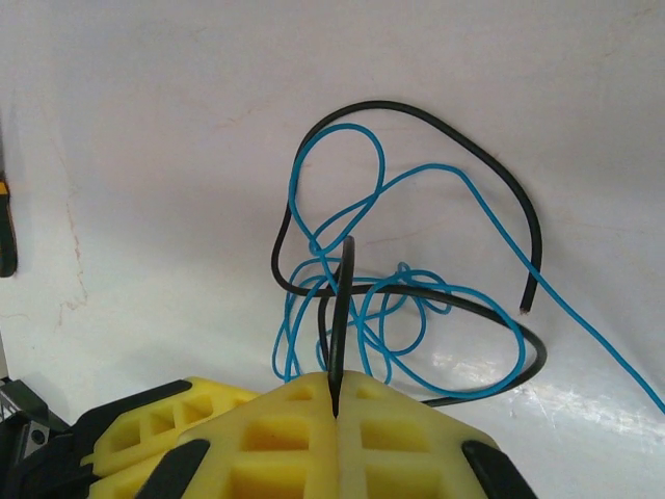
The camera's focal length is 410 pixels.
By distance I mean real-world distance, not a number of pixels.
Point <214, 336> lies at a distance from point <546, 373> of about 182 mm.
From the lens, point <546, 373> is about 150 mm away.
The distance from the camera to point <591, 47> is 123 mm.
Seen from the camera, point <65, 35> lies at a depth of 271 mm.
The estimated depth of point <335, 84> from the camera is 172 mm.
